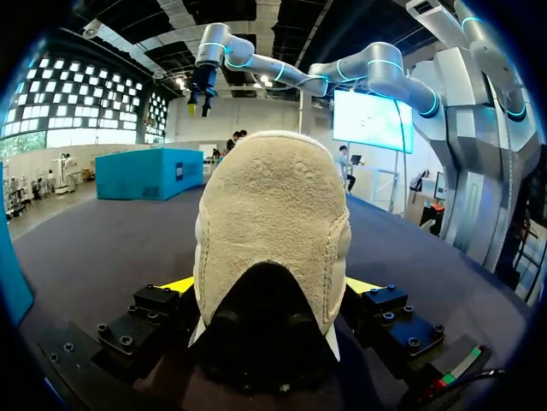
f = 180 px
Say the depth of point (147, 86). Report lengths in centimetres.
428.3

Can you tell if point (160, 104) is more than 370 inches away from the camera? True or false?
false

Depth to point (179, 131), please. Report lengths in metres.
5.785

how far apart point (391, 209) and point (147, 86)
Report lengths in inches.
327.7

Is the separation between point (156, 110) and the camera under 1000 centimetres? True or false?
true

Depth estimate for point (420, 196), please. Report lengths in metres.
2.139

